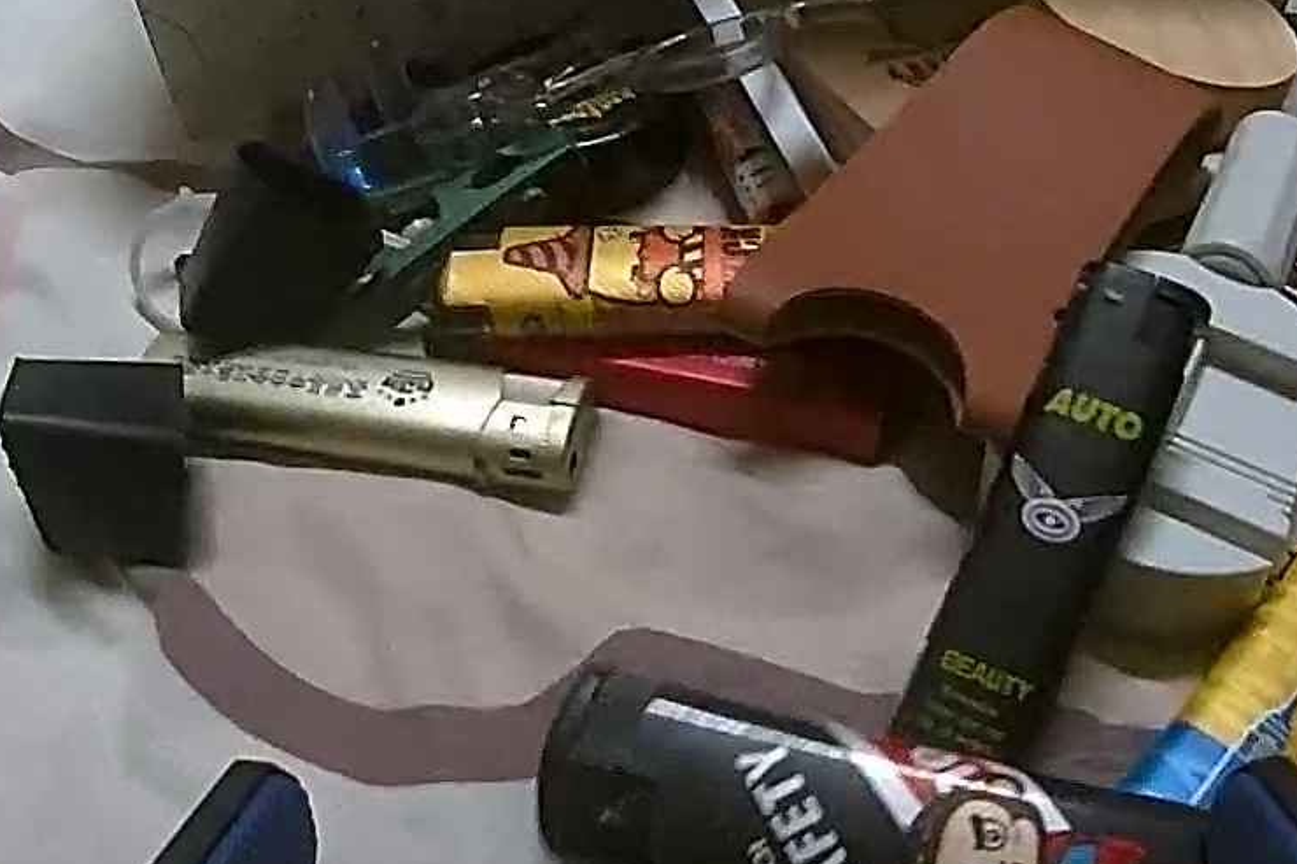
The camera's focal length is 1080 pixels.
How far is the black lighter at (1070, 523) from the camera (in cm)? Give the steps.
True span ~ 1.8 cm
Edge pixels: (989, 490), (1118, 544)
Span in the image = sqrt((1118 - 989)**2 + (544 - 490)**2) = 140 px
Distance = focal length * true span / span in the image = 1080 * 1.8 / 140 = 13.9 cm
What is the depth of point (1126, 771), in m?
0.14
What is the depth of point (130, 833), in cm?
12.0
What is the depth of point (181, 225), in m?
0.19
